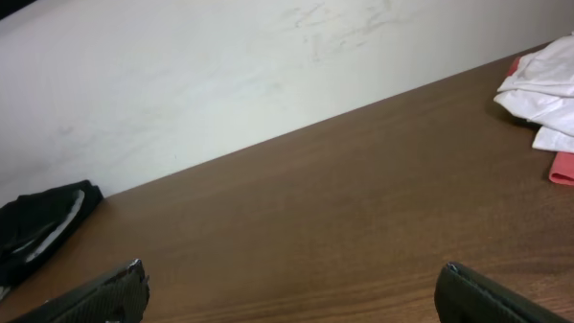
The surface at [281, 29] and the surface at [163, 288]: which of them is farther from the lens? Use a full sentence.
Measured from the camera, the farther of the surface at [281, 29] and the surface at [163, 288] is the surface at [281, 29].
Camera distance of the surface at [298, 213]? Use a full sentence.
Relative to the camera, the surface at [298, 213] sits at a depth of 401mm.
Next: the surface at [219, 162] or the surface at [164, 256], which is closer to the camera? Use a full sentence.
Between the surface at [219, 162] and the surface at [164, 256], the one closer to the camera is the surface at [164, 256].
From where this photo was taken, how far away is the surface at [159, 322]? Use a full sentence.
The surface at [159, 322] has a depth from the camera of 337mm.
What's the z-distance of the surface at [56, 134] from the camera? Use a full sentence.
The estimated depth of the surface at [56, 134] from the camera is 657mm.
